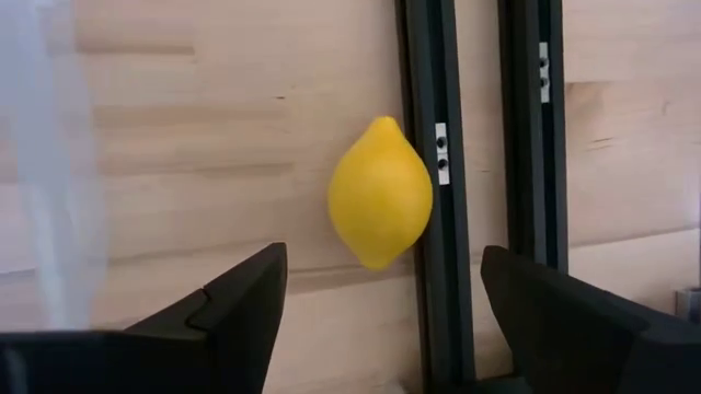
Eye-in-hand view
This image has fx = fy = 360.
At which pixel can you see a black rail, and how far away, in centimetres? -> (431,163), 16.1 cm
